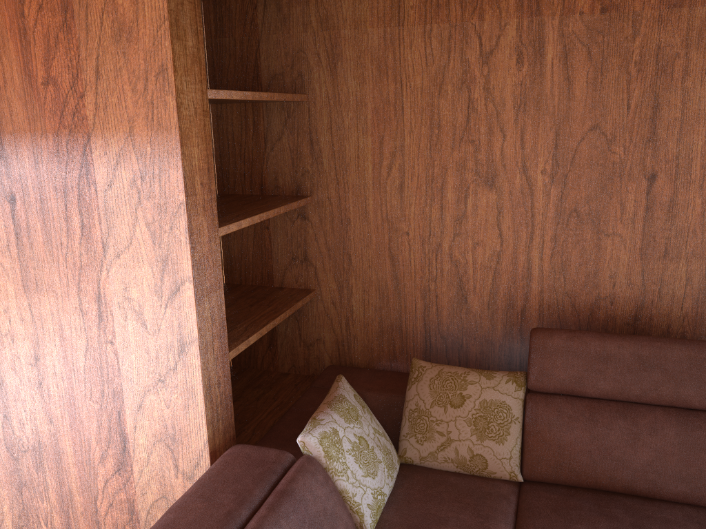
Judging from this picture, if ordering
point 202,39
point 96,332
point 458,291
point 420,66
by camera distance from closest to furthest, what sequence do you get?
point 202,39, point 96,332, point 420,66, point 458,291

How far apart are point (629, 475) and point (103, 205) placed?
5.67ft

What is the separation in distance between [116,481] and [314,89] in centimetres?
149

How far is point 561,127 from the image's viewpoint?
2.04 metres

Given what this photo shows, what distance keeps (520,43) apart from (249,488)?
5.23 feet

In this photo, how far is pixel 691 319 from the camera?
206 cm

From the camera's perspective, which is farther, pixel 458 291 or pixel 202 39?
pixel 458 291

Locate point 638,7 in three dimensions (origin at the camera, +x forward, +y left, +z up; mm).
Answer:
(1886, -848, 805)

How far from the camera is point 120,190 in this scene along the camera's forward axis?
1623 millimetres

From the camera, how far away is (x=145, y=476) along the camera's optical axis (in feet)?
6.06

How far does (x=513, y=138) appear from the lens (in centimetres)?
209

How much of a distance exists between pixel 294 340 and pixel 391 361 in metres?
0.42

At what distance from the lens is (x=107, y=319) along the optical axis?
174 cm

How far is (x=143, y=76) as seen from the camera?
1.52 meters

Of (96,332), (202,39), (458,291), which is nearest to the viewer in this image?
(202,39)

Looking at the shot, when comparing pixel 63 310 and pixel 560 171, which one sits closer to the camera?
pixel 63 310

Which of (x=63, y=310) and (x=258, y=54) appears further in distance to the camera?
(x=258, y=54)

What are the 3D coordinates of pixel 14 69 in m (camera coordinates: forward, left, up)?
(1.63, 0.93, 0.53)

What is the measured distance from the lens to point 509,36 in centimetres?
202

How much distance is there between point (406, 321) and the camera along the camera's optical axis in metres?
2.38

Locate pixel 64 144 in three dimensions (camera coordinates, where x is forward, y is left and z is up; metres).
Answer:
(1.64, 0.80, 0.33)

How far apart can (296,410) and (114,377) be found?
2.04 ft

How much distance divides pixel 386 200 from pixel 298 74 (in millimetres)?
567
